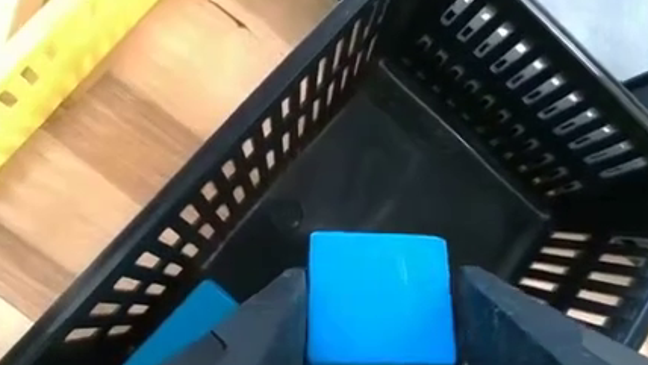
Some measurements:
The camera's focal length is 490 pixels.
I want the depth gap: how far behind the blue cube near (x=379, y=303) is the black bin near (x=559, y=158)?
Answer: 6.0cm
Can you tell me whether the spot at pixel (x=551, y=282) or the spot at pixel (x=586, y=8) is closer to the camera?
Answer: the spot at pixel (x=551, y=282)
Looking at this photo, what's the depth of the spot at pixel (x=58, y=131)?
Answer: 15.4cm
Could you work out the distance between the blue cube near (x=379, y=303) and the black bin near (x=559, y=158)?
Answer: 9.4cm
How far is the spot at pixel (x=282, y=229) away from the spot at pixel (x=58, y=131)?
Answer: 7.6cm
Depth to the spot at pixel (x=339, y=132), please.
Answer: 16.6cm
please estimate depth for the spot at pixel (x=282, y=229)
Answer: 15.8cm
In this picture, how far from the camera is the spot at pixel (x=239, y=31)?
Answer: 16.6cm
